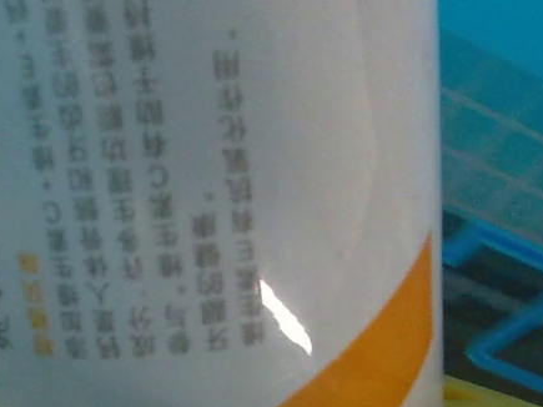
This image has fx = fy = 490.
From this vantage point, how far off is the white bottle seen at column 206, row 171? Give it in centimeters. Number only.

4.4

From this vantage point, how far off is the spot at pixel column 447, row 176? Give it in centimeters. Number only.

35.3

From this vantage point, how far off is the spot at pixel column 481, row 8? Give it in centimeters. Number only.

27.7

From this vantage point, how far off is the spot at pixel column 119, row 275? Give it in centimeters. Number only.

4.4

